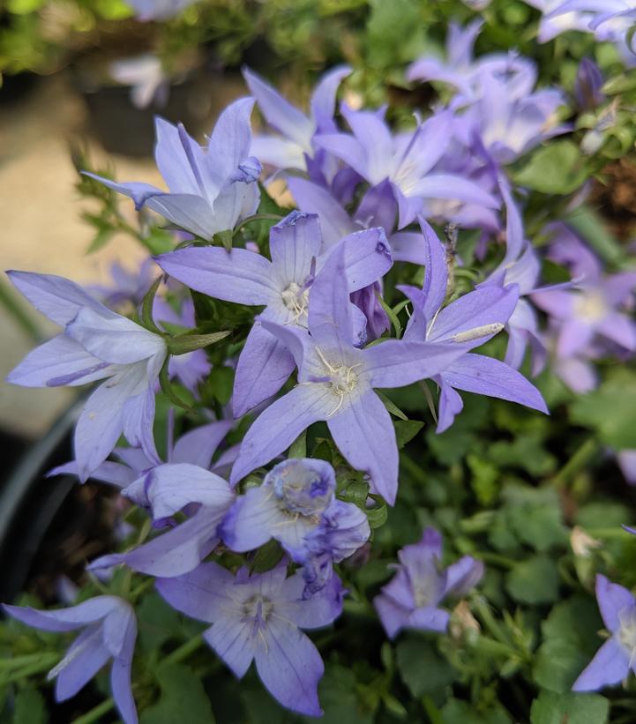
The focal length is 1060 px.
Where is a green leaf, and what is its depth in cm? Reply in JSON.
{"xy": [567, 643], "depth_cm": 19.1}
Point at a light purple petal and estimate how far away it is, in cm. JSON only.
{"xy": [171, 548], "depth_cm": 14.6}
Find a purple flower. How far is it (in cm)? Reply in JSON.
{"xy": [340, 385], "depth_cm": 14.5}
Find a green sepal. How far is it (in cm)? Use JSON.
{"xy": [193, 341], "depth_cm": 15.2}
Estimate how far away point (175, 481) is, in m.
0.144
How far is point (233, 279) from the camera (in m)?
0.150
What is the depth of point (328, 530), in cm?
13.5
